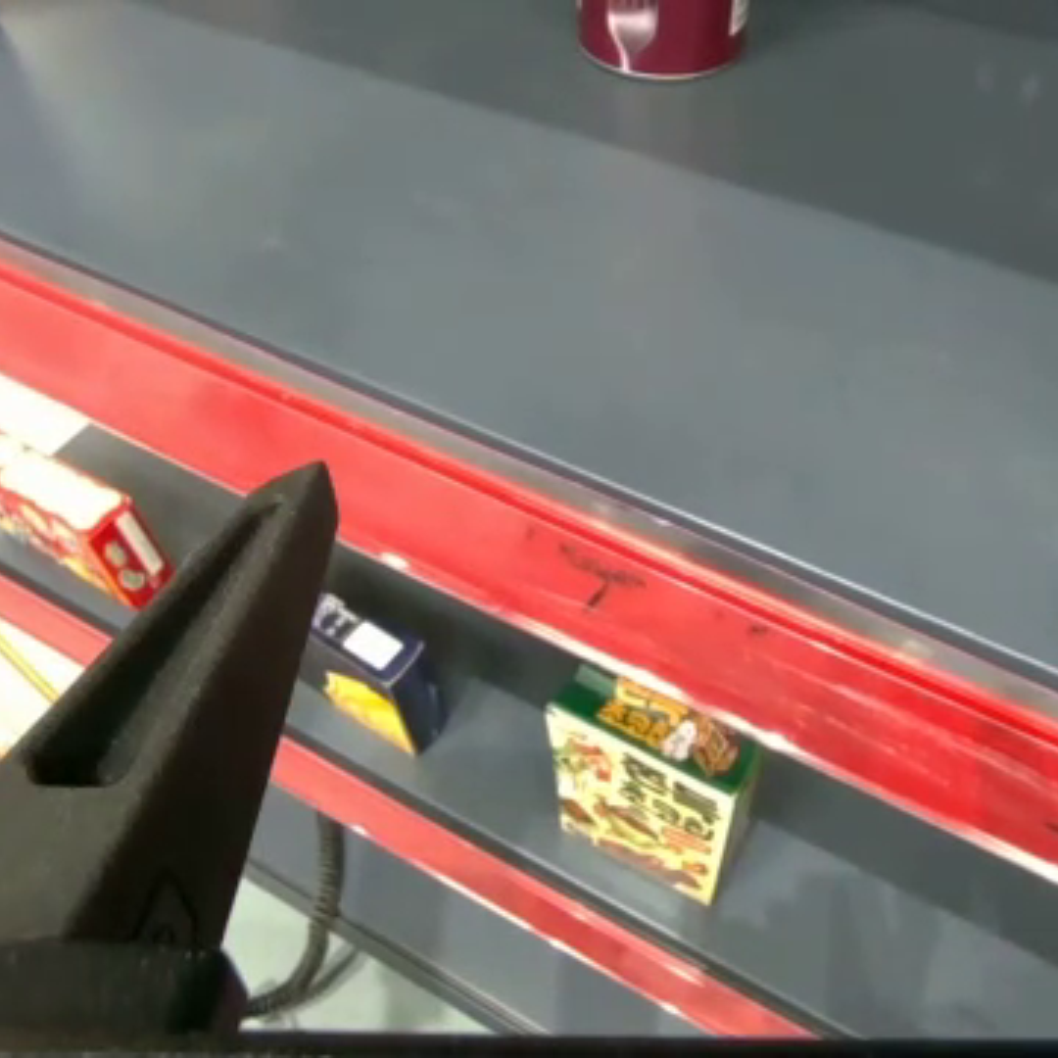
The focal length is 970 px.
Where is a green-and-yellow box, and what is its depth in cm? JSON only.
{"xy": [653, 780], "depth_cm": 49.2}
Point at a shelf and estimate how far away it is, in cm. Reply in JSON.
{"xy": [883, 324], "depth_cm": 28.9}
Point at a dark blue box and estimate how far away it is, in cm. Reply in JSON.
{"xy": [377, 671], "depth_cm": 55.9}
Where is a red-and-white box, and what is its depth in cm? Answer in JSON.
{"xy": [60, 515], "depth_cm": 63.1}
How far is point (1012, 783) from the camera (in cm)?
22.6
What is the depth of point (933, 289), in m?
0.298
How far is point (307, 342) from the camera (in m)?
0.280
